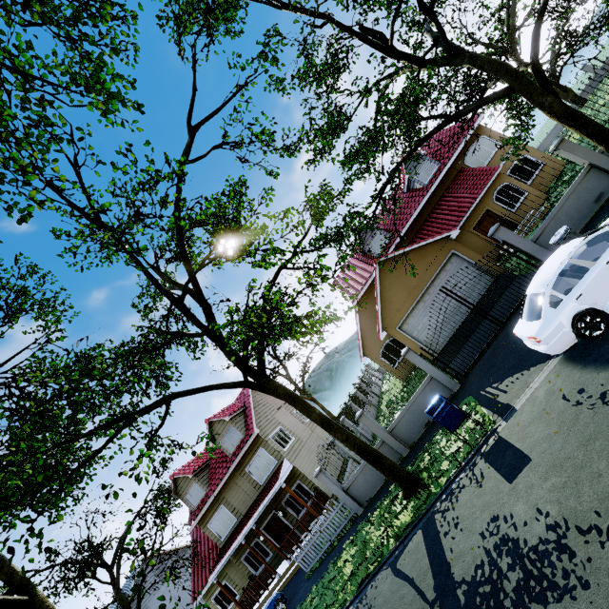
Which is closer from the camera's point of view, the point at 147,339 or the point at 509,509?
the point at 509,509

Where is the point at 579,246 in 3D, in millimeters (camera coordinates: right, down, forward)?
(6219, -1304, 6898)

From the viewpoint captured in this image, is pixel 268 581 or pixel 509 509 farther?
pixel 268 581

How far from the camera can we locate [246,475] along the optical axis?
64.3ft

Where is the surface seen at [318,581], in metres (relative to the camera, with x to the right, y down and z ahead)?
(0.56, 11.34, 12.45)

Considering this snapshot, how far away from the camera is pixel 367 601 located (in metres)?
8.35

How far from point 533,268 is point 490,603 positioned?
12.1m

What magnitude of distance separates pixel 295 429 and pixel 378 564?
13614 mm

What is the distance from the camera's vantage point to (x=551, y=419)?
6.39 metres

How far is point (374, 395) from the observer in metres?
28.9

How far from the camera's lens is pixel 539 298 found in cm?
823

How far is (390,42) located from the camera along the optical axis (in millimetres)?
10922

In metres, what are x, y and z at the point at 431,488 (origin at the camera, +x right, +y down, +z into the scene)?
(3.73, 5.41, 8.95)

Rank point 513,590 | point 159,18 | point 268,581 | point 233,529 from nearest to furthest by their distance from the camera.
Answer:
1. point 513,590
2. point 159,18
3. point 268,581
4. point 233,529

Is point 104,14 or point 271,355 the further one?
point 271,355

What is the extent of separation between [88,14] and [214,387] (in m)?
9.64

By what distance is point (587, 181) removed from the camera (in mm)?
11047

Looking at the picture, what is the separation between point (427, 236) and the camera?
69.7 feet

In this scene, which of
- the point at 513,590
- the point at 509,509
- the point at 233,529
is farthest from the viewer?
the point at 233,529

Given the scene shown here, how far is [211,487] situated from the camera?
20.2 meters

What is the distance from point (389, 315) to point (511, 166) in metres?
14.0

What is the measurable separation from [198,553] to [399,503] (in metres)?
21.0

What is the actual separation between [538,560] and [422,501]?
4679 millimetres
